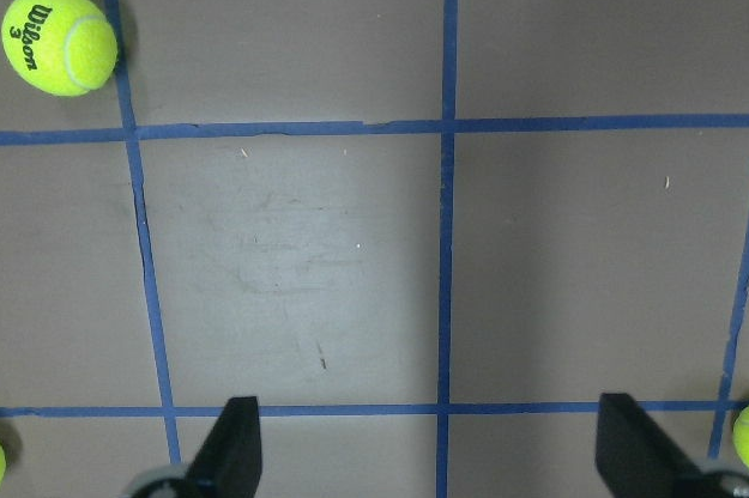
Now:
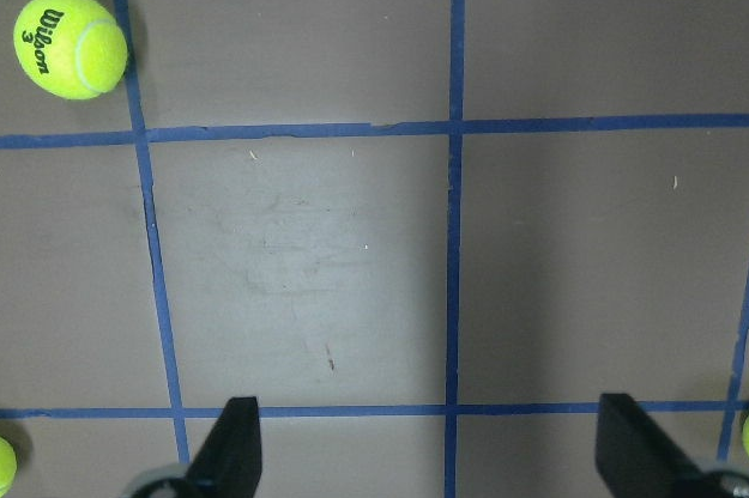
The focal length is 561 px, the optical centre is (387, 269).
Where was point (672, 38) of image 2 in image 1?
[665, 38]
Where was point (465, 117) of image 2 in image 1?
[458, 116]
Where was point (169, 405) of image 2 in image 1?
[160, 404]
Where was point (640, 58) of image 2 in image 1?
[633, 57]
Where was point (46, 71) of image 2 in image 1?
[34, 67]
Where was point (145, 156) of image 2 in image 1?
[136, 153]
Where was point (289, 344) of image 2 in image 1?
[281, 343]
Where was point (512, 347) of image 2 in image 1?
[504, 347]
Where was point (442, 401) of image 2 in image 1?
[434, 400]
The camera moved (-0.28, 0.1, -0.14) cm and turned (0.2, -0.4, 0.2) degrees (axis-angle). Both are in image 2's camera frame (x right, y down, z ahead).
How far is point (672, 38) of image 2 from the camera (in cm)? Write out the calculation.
Match in image 1: (665, 38)
Lens distortion: small
Corrected for the turn = (665, 38) rotated by (-0.2, 0.4, -0.2) degrees = (669, 39)
Shift in x = 669 − 672 = -3 px, too small to triangulate
Depth by eye ≈ 40.0 cm
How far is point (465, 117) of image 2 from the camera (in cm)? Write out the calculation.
Match in image 1: (458, 116)
Lens distortion: small
Corrected for the turn = (458, 116) rotated by (-0.2, 0.4, -0.2) degrees = (461, 118)
Shift in x = 461 − 465 = -4 px, too small to triangulate
Depth by eye ≈ 41.9 cm
